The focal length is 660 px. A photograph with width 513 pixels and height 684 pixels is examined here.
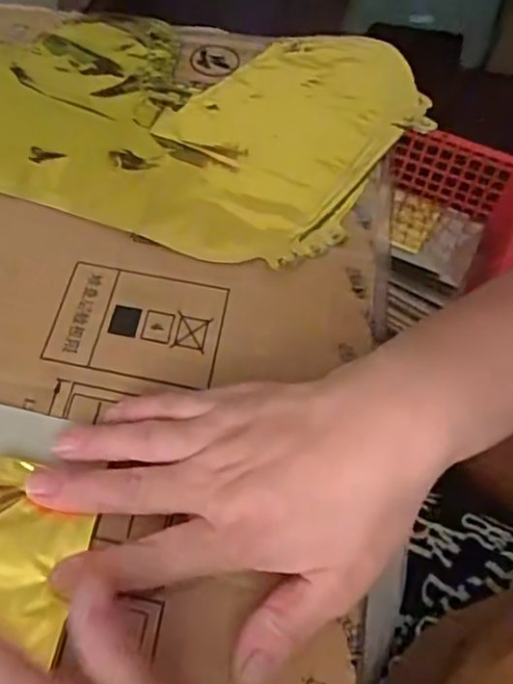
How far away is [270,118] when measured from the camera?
0.437 metres

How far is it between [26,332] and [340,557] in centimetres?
19.2

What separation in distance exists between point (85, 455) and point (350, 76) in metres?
0.331

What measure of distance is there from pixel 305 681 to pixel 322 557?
0.052 m

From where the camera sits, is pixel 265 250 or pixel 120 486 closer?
pixel 120 486

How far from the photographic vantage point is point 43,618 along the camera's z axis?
279 mm

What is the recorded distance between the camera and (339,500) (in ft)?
0.891

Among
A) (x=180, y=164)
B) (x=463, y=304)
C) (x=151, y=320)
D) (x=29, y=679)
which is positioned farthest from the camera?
(x=180, y=164)

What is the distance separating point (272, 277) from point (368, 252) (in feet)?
0.198

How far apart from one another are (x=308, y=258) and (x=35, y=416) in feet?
0.578

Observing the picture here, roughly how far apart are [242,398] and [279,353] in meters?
0.062

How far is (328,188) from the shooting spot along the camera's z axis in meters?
0.415

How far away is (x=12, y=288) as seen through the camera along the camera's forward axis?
13.93 inches

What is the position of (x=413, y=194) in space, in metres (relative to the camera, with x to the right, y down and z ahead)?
(0.207, -0.201, 0.892)

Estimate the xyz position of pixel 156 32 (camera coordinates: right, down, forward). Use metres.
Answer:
(-0.076, -0.241, 0.479)

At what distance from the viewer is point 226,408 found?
297mm

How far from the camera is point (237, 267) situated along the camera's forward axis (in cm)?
37.7

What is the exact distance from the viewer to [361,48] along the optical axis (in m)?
0.495

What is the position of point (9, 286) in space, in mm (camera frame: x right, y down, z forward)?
(-139, -31, 355)

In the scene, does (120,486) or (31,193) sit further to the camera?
(31,193)

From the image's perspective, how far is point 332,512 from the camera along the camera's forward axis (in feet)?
0.893

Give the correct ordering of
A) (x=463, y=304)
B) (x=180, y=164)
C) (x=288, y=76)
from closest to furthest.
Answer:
(x=463, y=304)
(x=180, y=164)
(x=288, y=76)

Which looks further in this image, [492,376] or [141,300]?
[141,300]
